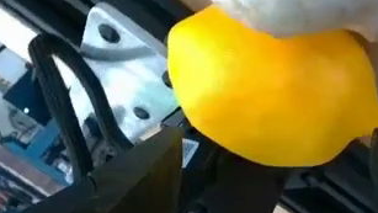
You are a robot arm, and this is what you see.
Operator: how much behind the lemon near (275,98) is point (274,180)
No need to be exact. Answer in a sentence.
Robot: It's 5 centimetres farther away.
Operator: Tell me the distance from the camera to point (271,0). No need to be exact. Answer in a sentence.
Robot: The depth is 7 centimetres.
Operator: Tell me which of point (94,39) and point (267,163) is more distant from the lens. Answer in a sentence.
Robot: My answer is point (94,39).
Operator: How much distance separates the camera from point (75,147)? No need to be exact. Tell me briefly.
Robot: Estimated at 16 centimetres.
Operator: how far is it point (308,114) to the lemon near (275,98)
No need to be exact. Tell me briefly.
Robot: Around 1 centimetre.
